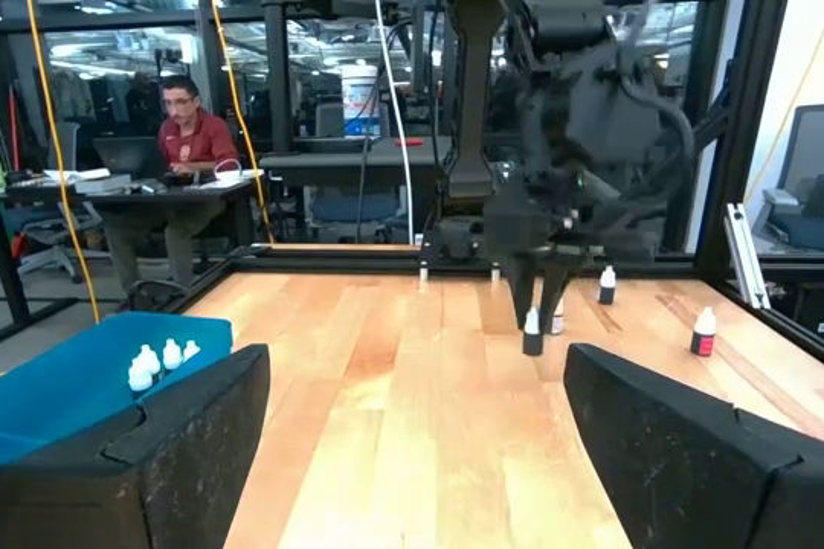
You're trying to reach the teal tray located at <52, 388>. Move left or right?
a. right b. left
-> b
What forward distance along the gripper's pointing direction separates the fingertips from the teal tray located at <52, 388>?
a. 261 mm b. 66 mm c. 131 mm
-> a
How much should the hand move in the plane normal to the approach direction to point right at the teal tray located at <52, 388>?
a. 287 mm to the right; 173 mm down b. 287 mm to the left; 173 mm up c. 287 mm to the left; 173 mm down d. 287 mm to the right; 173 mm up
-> c
